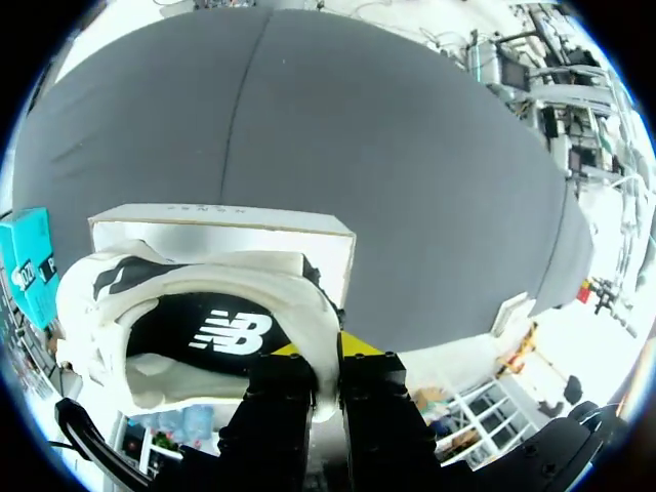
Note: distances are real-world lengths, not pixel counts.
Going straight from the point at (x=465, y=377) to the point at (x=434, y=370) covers 107 cm.
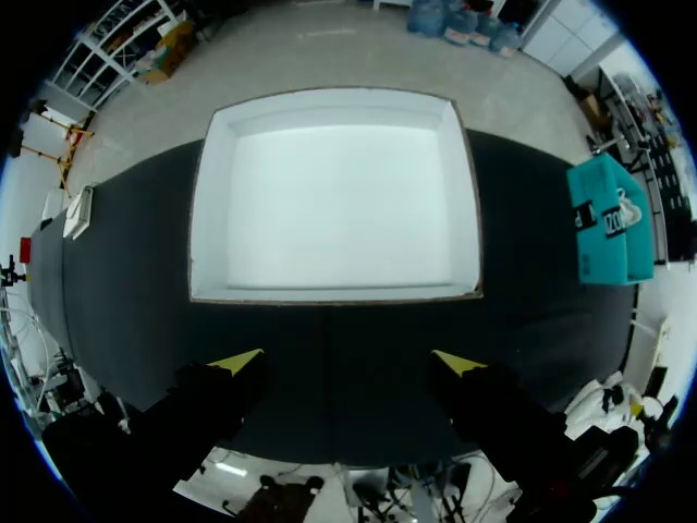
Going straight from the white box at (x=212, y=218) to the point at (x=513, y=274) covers 52 cm.
